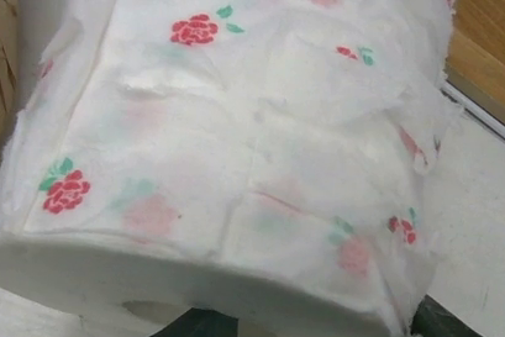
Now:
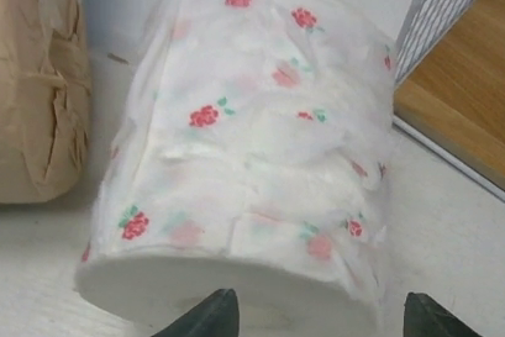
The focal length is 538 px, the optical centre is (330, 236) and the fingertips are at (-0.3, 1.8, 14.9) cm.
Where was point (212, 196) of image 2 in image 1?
[199, 160]
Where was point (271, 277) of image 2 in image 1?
[280, 297]
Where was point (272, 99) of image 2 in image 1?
[301, 20]
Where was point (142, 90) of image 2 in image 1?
out of view
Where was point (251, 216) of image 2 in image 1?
[258, 200]
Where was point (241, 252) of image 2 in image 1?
[239, 258]
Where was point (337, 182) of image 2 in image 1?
[382, 159]
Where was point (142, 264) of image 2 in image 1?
[72, 254]
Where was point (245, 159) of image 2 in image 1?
[255, 107]
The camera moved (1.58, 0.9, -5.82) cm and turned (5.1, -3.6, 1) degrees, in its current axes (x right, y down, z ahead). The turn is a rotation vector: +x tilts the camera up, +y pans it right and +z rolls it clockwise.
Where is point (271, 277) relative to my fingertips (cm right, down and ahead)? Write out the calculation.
Same point in image 1: (280, 297)
Lens distortion: small
Without the rotation = (280, 297) rotated by (-5.1, 3.6, -1) degrees = (315, 346)
Shift in y = 346 − 277 = 69 px
Pixels from centre = 346 − 236 = 110 px
Depth = (focal length × move down − pixels from centre × move ahead) / shift = (538 × 0.9 − 110 × (-5.82)) / 69 = (484.2 − (-640.2)) / 69 = 1124.4 / 69 = 16.3 cm
Right of the camera = (x − centre x) × depth / focal length = (271 − 330) × 16.3 / 538 = -1.8 cm
Down from the camera = (y − centre y) × depth / focal length = (277 − 236) × 16.3 / 538 = 1.2 cm
Offset = (right, down, depth) − fingertips = (-1.8, 1.2, 16.3) − (-0.3, 1.8, 14.9) = (-1.5, -0.6, 1.4) cm
Is that point where the fingertips would close? maybe
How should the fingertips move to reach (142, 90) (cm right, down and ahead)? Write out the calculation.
Same point in image 1: out of view, so can't triangulate
Depth ≈ 17.6 cm
Right of the camera = (x − centre x) × depth / focal length = (142 − 330) × 17.6 / 538 = -6.2 cm
Down from the camera = (y − centre y) × depth / focal length = (90 − 236) × 17.6 / 538 = -4.8 cm
Offset = (right, down, depth) − fingertips = (-6.2, -4.8, 17.6) − (-0.3, 1.8, 14.9) = (-5.9, -6.6, 2.7) cm
Is that point where the fingertips would close? no
